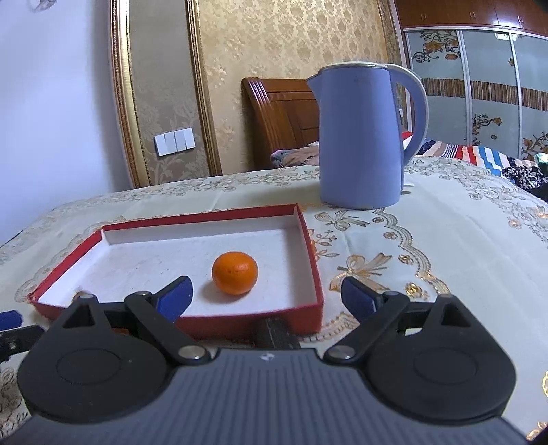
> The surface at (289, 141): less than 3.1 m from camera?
Yep
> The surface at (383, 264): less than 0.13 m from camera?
Nope
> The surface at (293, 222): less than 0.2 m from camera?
Nope
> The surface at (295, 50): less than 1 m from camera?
Nope
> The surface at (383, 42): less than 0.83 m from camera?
Nope
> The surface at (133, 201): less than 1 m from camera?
Yep
